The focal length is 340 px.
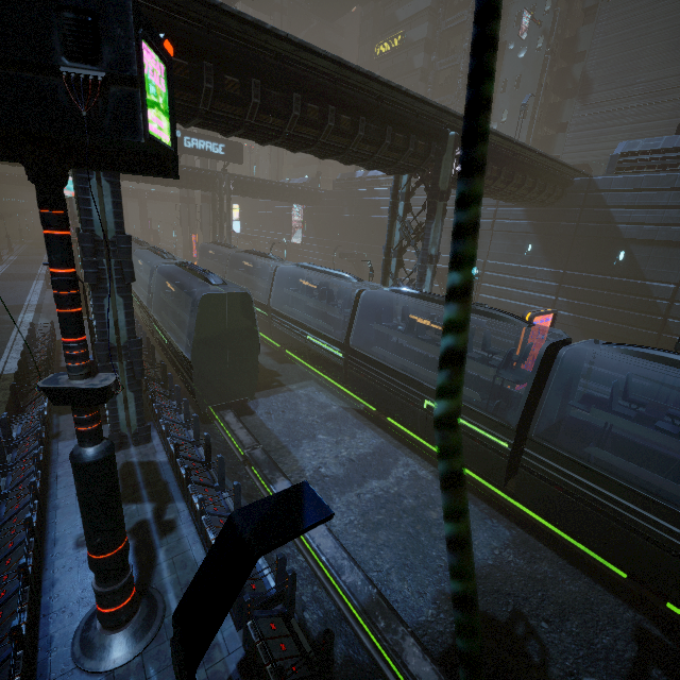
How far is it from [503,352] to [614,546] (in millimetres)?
6289

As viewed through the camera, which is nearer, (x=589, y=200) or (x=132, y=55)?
(x=132, y=55)

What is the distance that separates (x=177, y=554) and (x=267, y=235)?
188ft

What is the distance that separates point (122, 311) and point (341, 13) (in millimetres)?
64069

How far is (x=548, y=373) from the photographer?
10.2 meters

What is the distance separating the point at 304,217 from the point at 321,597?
47.9m

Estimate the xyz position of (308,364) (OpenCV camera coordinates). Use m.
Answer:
(-1.96, 1.56, 21.25)

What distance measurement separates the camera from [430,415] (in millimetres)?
12609

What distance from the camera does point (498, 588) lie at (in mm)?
8805

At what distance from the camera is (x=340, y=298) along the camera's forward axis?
19.3 meters

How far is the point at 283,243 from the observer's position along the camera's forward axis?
52469 mm

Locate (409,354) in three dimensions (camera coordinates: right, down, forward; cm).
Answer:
(337, 69, 1647)

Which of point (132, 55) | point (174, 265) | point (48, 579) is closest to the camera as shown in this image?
point (132, 55)

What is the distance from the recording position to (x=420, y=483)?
12.3 m

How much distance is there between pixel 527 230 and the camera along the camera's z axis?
83.5 feet

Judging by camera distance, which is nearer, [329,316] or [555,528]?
[555,528]

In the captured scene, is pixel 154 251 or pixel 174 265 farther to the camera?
pixel 154 251

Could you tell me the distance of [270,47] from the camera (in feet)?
31.9

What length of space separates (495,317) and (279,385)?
38.7 feet

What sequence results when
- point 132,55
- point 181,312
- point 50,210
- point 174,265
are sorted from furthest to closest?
point 174,265
point 181,312
point 50,210
point 132,55

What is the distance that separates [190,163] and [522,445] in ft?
196

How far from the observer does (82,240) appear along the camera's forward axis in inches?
347

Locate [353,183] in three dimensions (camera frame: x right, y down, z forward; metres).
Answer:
(1.59, -18.78, 40.75)
